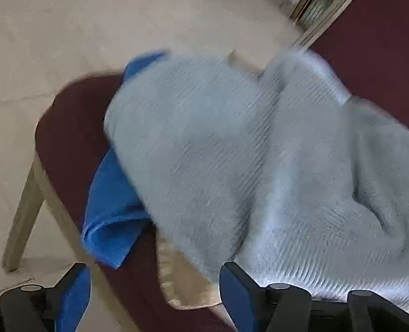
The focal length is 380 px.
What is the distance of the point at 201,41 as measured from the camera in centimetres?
158.2

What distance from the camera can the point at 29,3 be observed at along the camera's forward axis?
1208mm

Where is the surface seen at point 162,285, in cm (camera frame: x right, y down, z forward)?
(-2.6, 7.5, 23.0)

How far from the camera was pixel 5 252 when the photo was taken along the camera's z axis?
57.3 centimetres

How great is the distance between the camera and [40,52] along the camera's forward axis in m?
1.041

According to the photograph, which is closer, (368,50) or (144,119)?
(144,119)

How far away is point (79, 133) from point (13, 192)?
492 mm

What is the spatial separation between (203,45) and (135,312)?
4.742 ft

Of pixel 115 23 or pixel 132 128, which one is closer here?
pixel 132 128

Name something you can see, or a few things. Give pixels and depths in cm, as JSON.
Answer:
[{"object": "light blue knit garment", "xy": [285, 178], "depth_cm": 24.5}, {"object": "tan cloth", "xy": [187, 280], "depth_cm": 22.7}, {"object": "blue cloth", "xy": [112, 214], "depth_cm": 23.8}]

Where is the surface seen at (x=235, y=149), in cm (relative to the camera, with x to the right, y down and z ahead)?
(2.1, -1.1, 25.6)

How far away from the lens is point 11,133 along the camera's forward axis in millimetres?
799

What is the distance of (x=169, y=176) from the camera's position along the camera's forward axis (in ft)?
0.789

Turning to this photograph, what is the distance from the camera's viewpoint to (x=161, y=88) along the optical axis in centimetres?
26.4

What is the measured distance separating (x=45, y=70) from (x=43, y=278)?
63.6 cm

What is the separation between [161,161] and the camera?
0.243 m

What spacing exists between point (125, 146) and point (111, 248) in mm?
71
